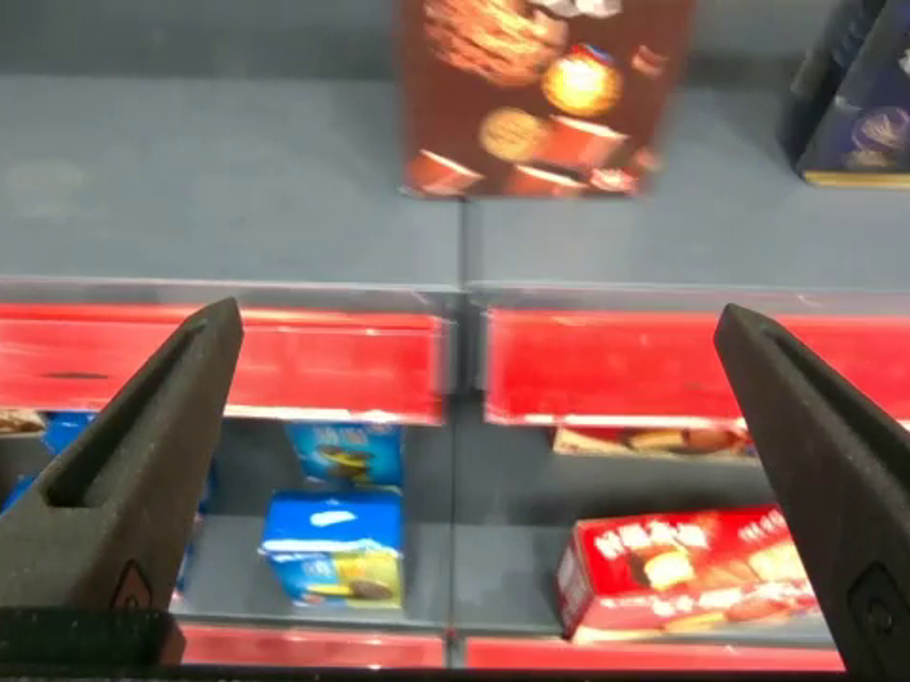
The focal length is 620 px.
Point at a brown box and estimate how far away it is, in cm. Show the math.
Position in the image: (535, 97)
Endpoints: (402, 98), (668, 98)
Size in pixels = 668 − 402 = 266 px
Real size ≈ 9.2 cm
Depth = focal length × real size / size in pixels = 620 × 9.2 / 266 = 21.4 cm
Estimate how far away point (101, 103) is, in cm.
29.0
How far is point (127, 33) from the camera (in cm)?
32.9
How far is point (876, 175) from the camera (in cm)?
24.4
